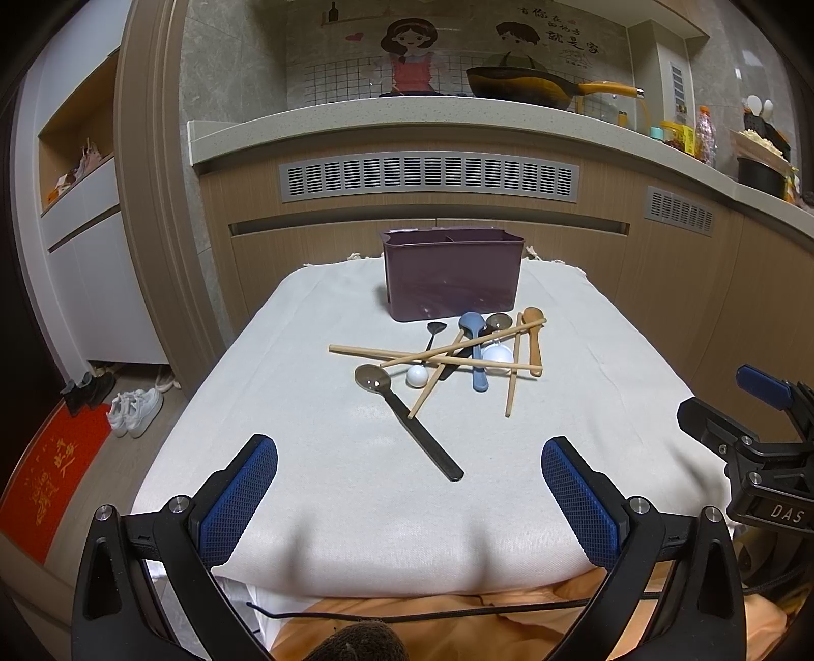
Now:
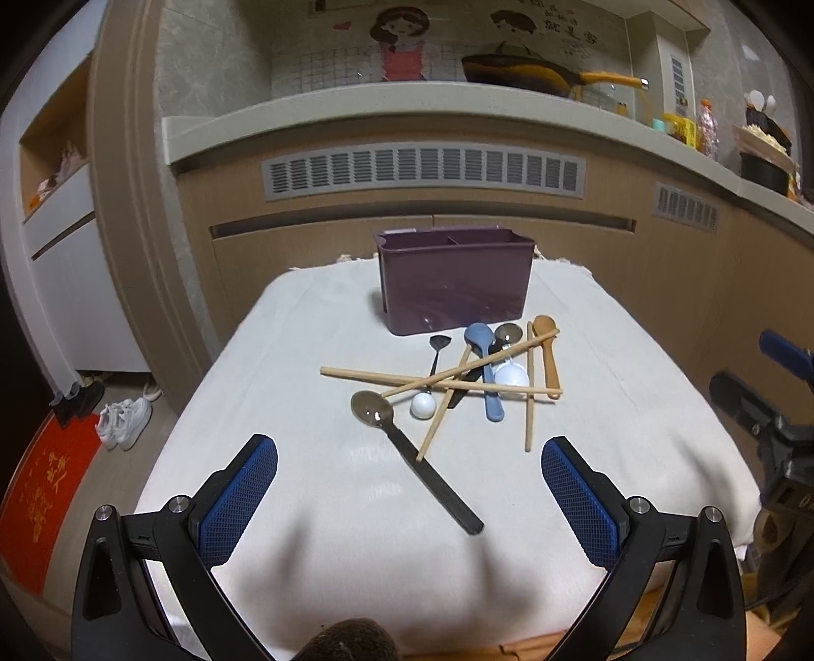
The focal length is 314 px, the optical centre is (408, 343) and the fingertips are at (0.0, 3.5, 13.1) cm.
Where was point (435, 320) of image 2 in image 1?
[433, 309]
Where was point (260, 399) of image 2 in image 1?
[273, 373]
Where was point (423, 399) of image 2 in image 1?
[417, 370]
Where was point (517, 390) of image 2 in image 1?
[501, 365]
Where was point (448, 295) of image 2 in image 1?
[446, 289]
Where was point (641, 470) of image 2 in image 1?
[616, 439]
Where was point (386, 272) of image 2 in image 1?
[390, 266]
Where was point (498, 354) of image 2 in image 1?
[487, 337]
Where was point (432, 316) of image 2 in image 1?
[430, 306]
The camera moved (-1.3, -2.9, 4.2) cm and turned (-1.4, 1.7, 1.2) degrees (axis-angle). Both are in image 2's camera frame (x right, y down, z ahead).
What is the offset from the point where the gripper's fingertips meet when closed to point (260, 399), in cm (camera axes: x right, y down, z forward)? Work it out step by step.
Same point in image 1: (273, 373)
Lens distortion: too large to triangulate
Depth ~ 28.1 cm
Right of the camera ~ -14.5 cm
Down from the camera ~ 5.5 cm
Offset = (right, down, depth) - fingertips = (-14.5, 5.5, 28.1) - (0.0, 3.5, 13.1) = (-14.5, 2.0, 15.0) cm
Between the fingers? no
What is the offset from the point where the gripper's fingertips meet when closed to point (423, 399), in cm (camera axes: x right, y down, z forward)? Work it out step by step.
Same point in image 1: (417, 370)
Lens distortion: small
With the camera's turn undone = (417, 370) rotated by (1.4, -1.7, -1.2) degrees = (408, 362)
Disparity in y = 362 - 399 = -37 px
Pixels from centre = 362 - 343 = 19 px
Depth = (focal length * move down - pixels from centre * move ahead) / disparity = (314 * (-2.9) - 19 * 4.2) / (-37) = (-910.6 - 79.8) / (-37) = -990.4 / (-37) = 26.8 cm
Right of the camera = (x - centre x) * depth / focal length = (423 - 408) * 26.8 / 314 = 1.3 cm
Down from the camera = (y - centre y) * depth / focal length = (399 - 343) * 26.8 / 314 = 4.8 cm
Offset = (right, down, depth) - fingertips = (1.3, 4.8, 26.8) - (0.0, 3.5, 13.1) = (1.3, 1.3, 13.7) cm
Between the fingers? no
